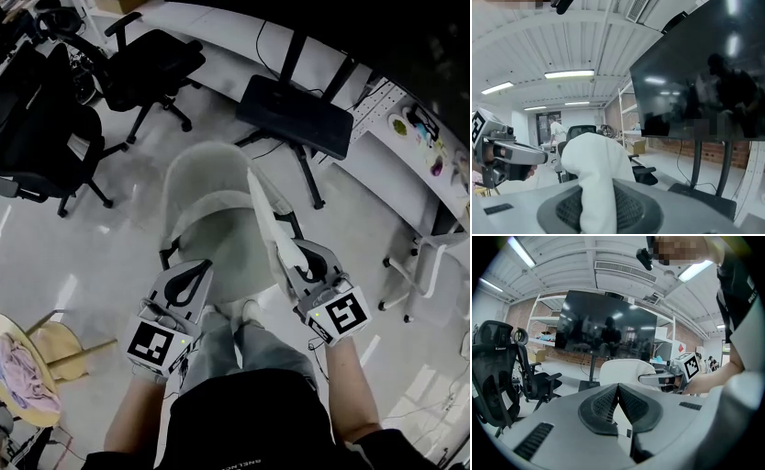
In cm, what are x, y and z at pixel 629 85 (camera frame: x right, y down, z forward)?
(20.7, -57.4, 175.5)

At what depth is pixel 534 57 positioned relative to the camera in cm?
158.6

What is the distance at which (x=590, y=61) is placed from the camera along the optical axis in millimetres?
2347

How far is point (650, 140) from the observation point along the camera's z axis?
222.9 cm

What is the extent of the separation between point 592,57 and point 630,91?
1296 millimetres

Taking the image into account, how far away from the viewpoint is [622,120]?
213.4 centimetres

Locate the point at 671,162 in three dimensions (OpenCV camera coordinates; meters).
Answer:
(0.732, 0.582, 1.139)

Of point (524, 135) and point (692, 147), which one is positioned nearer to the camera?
point (692, 147)

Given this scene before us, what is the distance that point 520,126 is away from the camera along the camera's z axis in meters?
3.299

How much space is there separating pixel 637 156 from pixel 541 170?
2.780 m

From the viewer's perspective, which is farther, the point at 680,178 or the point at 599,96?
the point at 599,96

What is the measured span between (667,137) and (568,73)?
7.688 feet

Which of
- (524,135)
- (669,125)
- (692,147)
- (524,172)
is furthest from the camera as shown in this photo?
(524,135)

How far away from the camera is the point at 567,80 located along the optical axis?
2647 millimetres

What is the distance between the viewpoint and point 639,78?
0.871m

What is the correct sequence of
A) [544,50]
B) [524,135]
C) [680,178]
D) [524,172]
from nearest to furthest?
[524,172] → [680,178] → [544,50] → [524,135]

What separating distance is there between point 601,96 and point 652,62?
420.3 cm

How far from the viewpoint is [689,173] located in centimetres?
79.2

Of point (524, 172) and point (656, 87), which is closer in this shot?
point (524, 172)

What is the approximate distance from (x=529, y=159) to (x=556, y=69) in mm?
2997

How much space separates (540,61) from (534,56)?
0.193 m

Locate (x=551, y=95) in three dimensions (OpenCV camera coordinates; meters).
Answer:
(-2.927, -1.045, 3.665)

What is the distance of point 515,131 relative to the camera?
2883 mm
